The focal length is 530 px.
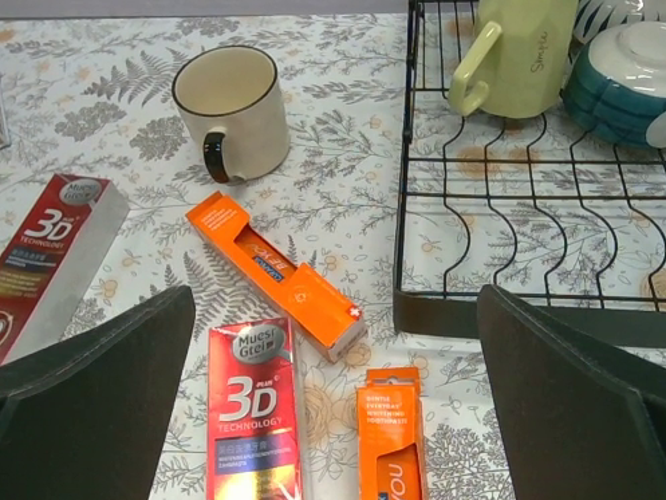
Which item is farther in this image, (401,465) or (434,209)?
(434,209)

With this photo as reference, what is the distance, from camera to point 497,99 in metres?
0.448

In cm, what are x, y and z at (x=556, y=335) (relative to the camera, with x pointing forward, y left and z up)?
(10.3, -4.4, -1.7)

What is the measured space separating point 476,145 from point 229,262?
24.0cm

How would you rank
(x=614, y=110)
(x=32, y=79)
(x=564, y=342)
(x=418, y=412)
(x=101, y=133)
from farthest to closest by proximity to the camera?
(x=32, y=79), (x=101, y=133), (x=614, y=110), (x=418, y=412), (x=564, y=342)

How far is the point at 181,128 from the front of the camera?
53.0 cm

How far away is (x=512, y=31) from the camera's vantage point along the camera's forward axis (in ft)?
1.298

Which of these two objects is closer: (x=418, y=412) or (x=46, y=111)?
(x=418, y=412)

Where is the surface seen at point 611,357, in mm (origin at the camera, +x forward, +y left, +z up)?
(92, -49, -19)

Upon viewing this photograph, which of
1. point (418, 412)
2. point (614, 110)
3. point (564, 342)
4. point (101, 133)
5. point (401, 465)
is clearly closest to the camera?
point (564, 342)

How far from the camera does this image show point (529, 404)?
0.110 metres

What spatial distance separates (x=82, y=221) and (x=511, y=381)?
1.282 ft

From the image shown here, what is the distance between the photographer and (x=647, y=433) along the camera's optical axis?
68mm

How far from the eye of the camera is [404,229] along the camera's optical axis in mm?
406

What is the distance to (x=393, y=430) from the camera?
32.1 cm

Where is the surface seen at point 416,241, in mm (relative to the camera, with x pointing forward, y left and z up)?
(427, -67, 7)

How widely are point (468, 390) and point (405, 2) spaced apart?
18.01 inches

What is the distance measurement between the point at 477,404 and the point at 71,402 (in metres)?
0.313

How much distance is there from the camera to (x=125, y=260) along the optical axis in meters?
0.446

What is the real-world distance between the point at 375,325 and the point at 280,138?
0.187 m

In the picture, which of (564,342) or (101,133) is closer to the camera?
(564,342)

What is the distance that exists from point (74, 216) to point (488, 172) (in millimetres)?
348

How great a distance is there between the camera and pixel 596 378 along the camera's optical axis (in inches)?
3.24
